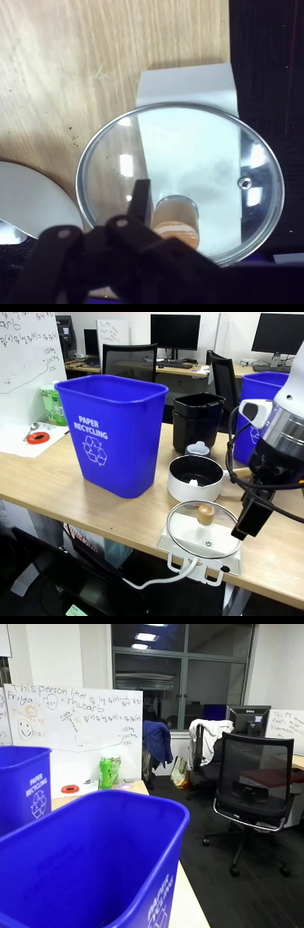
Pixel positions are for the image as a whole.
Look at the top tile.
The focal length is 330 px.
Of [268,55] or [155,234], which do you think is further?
[268,55]

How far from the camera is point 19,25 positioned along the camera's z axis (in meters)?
0.29

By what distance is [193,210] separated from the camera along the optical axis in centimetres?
25.1

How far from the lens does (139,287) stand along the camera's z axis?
102mm

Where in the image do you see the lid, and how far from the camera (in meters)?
(185,142), 0.243 meters

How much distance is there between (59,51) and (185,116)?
0.14m

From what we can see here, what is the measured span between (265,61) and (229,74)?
0.77 metres

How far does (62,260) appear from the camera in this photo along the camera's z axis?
0.10 metres

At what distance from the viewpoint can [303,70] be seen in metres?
0.93

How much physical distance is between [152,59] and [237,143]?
4.47 inches

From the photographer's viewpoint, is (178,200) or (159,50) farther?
(159,50)

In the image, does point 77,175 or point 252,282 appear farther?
point 77,175

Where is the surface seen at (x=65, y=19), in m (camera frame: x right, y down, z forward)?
(-0.073, -0.113, 0.283)

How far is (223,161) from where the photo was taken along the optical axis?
24.4 cm

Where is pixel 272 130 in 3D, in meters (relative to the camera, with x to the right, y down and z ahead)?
(0.394, -0.069, 1.035)

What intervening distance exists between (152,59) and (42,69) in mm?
101

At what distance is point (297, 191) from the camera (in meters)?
1.13

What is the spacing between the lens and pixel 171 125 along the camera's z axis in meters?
0.24
